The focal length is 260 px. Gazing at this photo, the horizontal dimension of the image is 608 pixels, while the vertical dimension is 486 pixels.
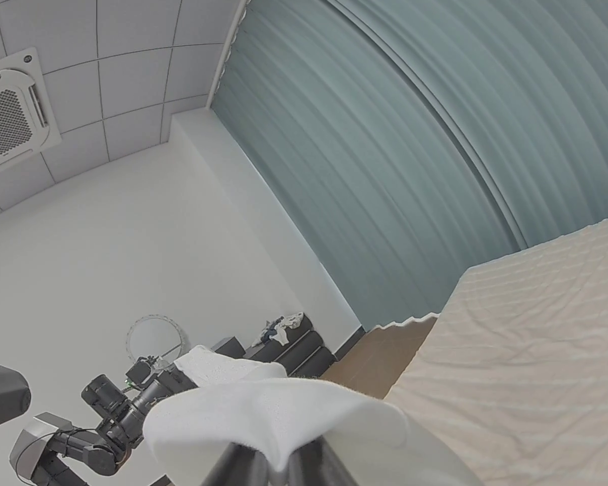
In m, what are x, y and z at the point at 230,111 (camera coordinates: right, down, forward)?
(-0.713, -1.354, 2.468)

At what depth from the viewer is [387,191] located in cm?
180.0

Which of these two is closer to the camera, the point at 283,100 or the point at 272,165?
the point at 283,100

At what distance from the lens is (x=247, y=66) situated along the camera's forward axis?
81.29 inches

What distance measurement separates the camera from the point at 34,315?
1430 mm

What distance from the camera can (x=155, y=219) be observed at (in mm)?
2278

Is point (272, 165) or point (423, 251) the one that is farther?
point (272, 165)

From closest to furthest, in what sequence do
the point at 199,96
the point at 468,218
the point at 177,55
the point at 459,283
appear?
the point at 459,283 < the point at 468,218 < the point at 177,55 < the point at 199,96

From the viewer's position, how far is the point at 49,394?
126.5 cm

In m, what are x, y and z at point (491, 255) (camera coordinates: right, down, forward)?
(1.166, 0.049, 1.454)

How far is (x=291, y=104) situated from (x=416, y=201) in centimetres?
120.0

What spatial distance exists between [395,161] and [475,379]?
138.6 cm

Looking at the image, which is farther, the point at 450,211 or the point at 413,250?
the point at 413,250

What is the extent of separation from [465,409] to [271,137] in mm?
2315

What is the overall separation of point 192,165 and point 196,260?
1.00 metres

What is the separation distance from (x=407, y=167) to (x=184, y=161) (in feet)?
7.21

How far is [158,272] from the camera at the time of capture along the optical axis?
2113 millimetres

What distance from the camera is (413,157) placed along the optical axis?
1566 millimetres

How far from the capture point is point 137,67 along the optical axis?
5.312 ft

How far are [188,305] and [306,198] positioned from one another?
1.42 meters

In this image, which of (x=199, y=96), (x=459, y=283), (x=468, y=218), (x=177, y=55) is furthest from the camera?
(x=199, y=96)

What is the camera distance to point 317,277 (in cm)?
244.7

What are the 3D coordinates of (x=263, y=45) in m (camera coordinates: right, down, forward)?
(-0.275, -1.611, 1.847)
